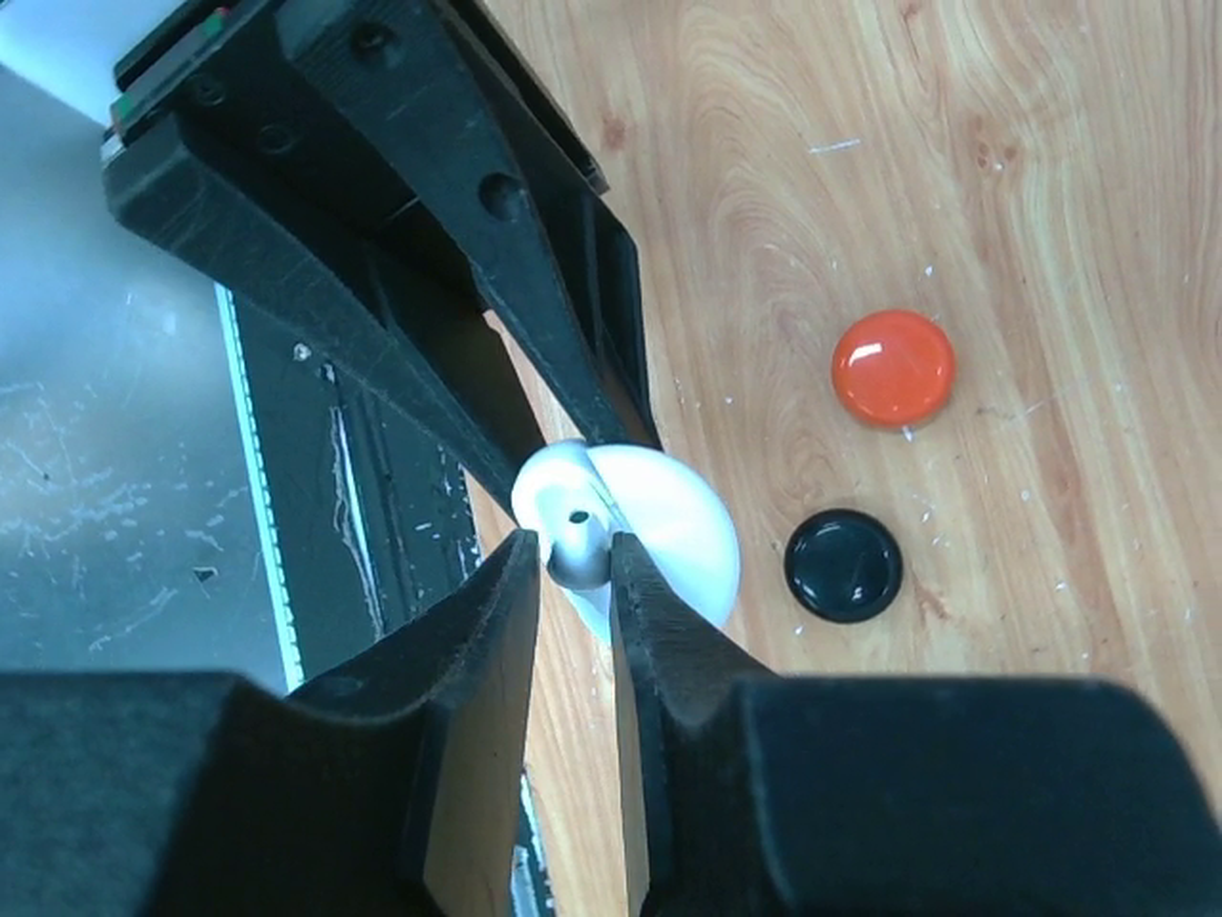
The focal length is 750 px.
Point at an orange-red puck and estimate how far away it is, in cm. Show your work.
Position in the image: (892, 363)
Endpoints: (833, 368), (955, 368)
Apparent span = 955 - 833 = 122 px
True span: about 4.8 cm
Distance = focal length * true span / apparent span = 750 * 4.8 / 122 = 29.5 cm
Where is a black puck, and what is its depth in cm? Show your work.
Position in the image: (842, 554)
Endpoints: (802, 525), (885, 607)
Apparent span = sqrt((885 - 802)^2 + (607 - 525)^2) = 117 px
True span: about 4.7 cm
Distance = focal length * true span / apparent span = 750 * 4.7 / 117 = 30.1 cm
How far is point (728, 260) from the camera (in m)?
0.346
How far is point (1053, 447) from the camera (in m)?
0.307
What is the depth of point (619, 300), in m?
0.188
